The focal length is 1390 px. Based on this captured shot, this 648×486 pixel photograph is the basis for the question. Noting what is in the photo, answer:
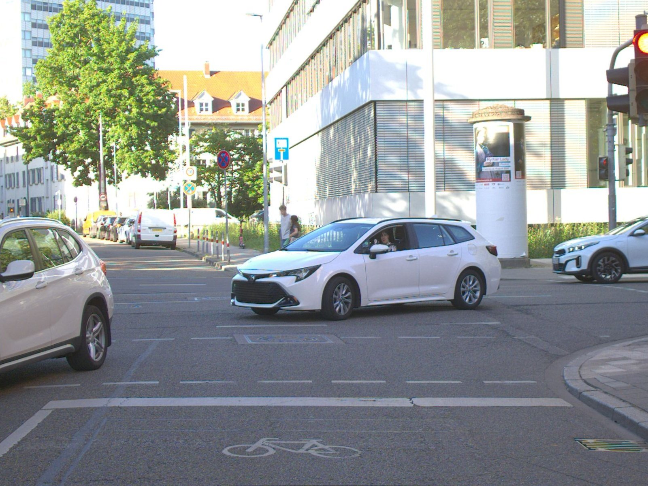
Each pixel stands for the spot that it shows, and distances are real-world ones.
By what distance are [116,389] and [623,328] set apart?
830 centimetres

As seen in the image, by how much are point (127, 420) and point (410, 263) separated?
10109mm

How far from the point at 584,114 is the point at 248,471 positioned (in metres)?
40.8

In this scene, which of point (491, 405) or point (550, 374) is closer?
point (491, 405)

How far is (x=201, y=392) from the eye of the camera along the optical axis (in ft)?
39.6

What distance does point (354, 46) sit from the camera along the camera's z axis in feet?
184

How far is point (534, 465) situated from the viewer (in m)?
8.92

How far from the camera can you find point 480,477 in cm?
829

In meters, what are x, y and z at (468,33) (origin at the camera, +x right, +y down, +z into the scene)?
(5.41, -7.80, 51.90)

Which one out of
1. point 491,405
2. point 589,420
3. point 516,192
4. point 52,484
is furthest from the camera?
point 516,192

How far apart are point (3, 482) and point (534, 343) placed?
9.39 m

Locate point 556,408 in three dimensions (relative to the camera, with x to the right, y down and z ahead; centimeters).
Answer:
(191, 135, 1137)

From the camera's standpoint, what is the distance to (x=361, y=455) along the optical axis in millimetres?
9196

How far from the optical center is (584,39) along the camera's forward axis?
4778 centimetres

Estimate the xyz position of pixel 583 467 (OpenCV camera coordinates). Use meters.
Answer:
(1.65, 1.42, 8.84)

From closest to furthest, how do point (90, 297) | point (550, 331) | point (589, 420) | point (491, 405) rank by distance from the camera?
point (589, 420)
point (491, 405)
point (90, 297)
point (550, 331)

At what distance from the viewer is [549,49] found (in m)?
47.4

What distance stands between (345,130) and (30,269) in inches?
1860

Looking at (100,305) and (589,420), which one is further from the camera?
(100,305)

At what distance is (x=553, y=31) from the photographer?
5121 cm

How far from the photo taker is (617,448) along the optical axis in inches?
377

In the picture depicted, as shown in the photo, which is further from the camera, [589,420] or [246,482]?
[589,420]

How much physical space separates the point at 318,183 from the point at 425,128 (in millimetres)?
24394
